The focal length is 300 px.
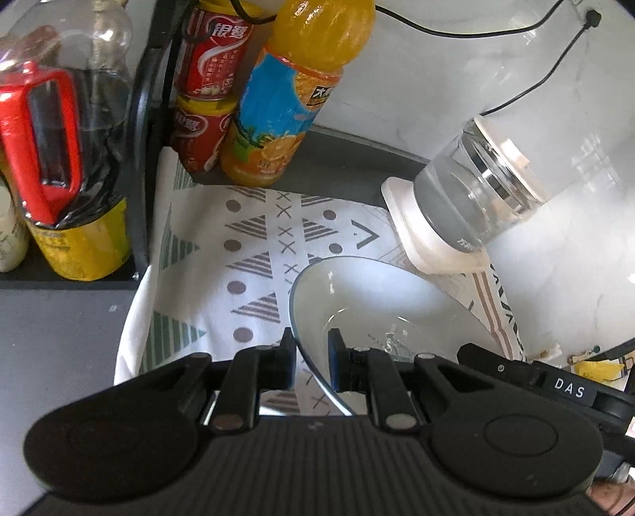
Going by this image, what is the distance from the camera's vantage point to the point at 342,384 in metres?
0.101

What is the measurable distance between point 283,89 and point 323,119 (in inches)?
6.42

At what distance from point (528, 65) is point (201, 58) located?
46.6cm

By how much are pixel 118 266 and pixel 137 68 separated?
0.165 m

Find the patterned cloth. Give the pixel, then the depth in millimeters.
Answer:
(254, 238), 309 millimeters

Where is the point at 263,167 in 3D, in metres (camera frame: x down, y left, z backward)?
(-0.107, 0.056, -0.308)

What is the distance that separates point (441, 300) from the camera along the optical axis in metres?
0.203

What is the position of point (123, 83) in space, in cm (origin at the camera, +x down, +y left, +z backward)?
(-9.7, 10.1, -11.0)

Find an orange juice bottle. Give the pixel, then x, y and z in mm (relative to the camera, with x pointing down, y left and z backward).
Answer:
(294, 91), at (-151, 18, -226)

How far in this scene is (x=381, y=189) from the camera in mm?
440

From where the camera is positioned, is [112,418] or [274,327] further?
[274,327]

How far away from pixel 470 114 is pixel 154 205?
0.478 m

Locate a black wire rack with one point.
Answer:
(143, 159)

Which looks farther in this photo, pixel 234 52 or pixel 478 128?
pixel 478 128

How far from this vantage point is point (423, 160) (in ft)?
1.622

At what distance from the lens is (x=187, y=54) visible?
19.3 centimetres

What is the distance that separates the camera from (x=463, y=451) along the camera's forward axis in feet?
0.153

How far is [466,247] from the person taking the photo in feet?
1.239

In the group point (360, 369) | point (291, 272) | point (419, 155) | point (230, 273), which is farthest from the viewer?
point (419, 155)

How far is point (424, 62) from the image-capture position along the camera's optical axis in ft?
0.989
